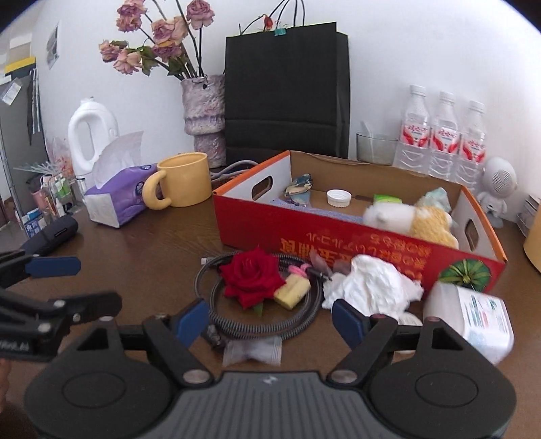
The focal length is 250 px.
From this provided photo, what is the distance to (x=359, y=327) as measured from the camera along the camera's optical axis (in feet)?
0.319

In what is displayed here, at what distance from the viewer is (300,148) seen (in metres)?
0.460

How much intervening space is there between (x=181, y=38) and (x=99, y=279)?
49.4 centimetres

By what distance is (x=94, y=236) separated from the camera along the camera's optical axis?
14.01 inches

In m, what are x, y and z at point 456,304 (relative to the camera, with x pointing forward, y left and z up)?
(0.163, -0.154, -0.051)

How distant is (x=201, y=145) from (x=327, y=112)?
0.333 metres

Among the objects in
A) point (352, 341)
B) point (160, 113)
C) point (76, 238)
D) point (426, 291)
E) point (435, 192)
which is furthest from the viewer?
point (160, 113)

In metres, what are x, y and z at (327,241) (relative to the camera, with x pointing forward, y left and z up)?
(0.244, -0.055, 0.001)

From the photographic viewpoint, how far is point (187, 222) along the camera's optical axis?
380 millimetres

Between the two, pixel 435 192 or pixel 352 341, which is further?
pixel 435 192

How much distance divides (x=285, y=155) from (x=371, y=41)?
32.4 centimetres

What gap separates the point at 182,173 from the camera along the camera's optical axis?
392mm

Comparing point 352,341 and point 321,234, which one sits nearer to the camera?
point 352,341

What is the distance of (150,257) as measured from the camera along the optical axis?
0.305 meters

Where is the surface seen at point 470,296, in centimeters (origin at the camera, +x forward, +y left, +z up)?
(16.8, -17.6, -4.8)

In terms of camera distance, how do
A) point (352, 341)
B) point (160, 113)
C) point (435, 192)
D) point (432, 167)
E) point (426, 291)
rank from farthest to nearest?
point (160, 113), point (432, 167), point (435, 192), point (426, 291), point (352, 341)

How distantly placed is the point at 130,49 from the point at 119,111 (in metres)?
0.502

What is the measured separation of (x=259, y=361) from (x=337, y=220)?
141 mm

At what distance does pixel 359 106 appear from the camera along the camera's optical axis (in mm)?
458

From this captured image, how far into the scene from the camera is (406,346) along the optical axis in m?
0.081

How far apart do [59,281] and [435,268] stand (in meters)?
0.461

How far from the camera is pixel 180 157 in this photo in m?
0.454

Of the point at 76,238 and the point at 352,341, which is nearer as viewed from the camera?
the point at 352,341
